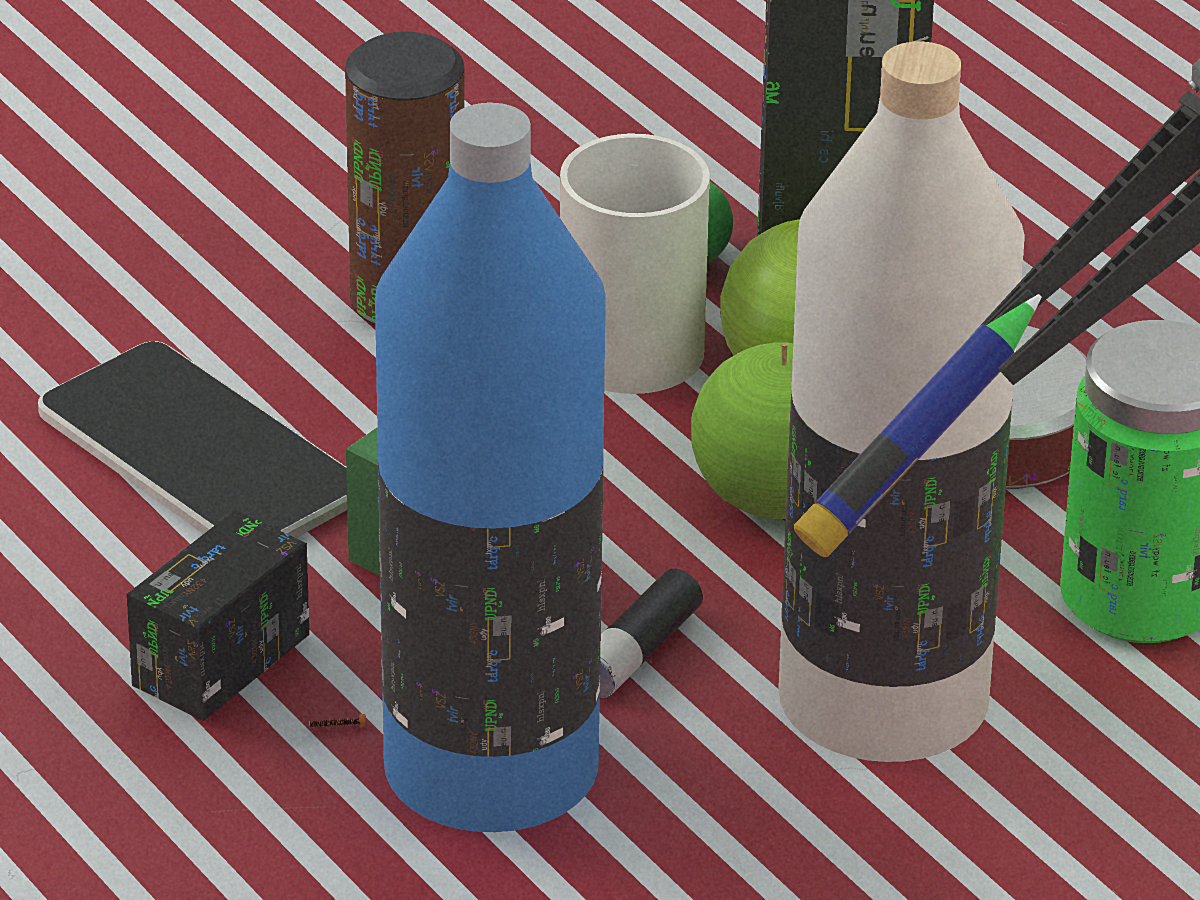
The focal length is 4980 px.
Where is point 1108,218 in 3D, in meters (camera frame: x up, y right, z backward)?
(0.085, 0.187, -1.829)

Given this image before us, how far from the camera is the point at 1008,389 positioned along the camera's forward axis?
6.427 feet

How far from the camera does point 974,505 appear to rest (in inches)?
77.67

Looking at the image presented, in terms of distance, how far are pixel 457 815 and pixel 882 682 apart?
180mm

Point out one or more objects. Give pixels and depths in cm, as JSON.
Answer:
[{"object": "box", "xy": [218, 614], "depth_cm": 203.3}, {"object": "battery", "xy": [646, 626], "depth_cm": 207.8}]

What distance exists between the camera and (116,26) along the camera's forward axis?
8.144 feet

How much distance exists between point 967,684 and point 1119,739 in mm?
71

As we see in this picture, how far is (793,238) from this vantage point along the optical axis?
7.245ft

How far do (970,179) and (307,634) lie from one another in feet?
1.235

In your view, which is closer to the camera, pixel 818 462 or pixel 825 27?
pixel 818 462

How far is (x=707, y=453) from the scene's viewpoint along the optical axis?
2140mm

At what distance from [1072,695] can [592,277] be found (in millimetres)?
319

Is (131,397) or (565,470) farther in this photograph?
(131,397)

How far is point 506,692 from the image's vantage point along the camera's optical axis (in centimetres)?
195.9

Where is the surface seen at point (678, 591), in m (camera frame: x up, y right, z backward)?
(-0.060, 0.033, -2.096)

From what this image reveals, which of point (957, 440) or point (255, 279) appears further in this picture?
point (255, 279)

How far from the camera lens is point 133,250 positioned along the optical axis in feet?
7.632

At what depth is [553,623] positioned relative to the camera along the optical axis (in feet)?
6.387
